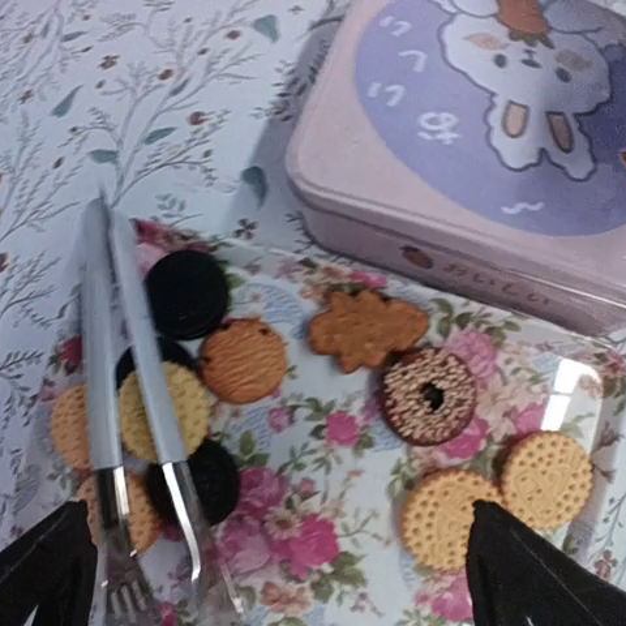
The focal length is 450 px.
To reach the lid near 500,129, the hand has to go right.
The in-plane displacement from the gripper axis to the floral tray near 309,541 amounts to 14 mm to the right and 95 mm down.
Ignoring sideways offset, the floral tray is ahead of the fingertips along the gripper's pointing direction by 62 mm.
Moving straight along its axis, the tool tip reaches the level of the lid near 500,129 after 112 mm.
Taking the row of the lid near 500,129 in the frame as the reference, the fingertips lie below it.
